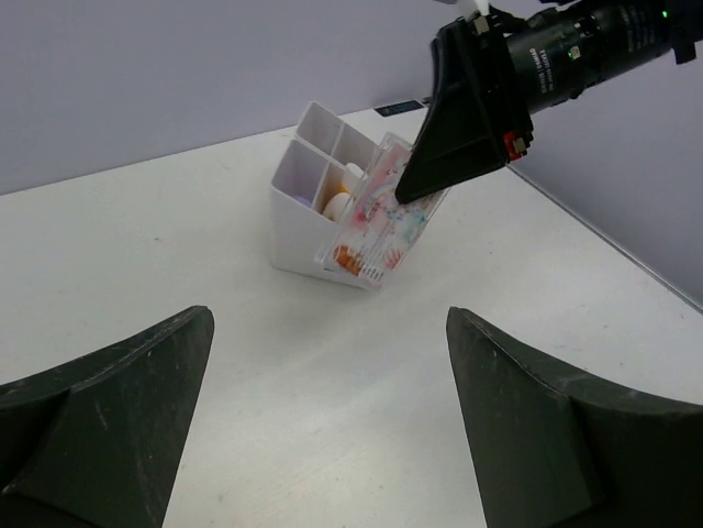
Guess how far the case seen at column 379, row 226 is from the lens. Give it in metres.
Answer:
0.345 metres.
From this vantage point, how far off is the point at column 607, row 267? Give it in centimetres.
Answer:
That's 63.3 centimetres.
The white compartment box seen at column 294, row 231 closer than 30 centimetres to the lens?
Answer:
no
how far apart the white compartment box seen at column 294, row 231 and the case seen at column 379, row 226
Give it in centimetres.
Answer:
Estimated: 17.0 centimetres.
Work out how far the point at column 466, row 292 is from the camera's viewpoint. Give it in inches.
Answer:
The depth is 22.4 inches.
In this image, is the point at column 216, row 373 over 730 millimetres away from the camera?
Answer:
no
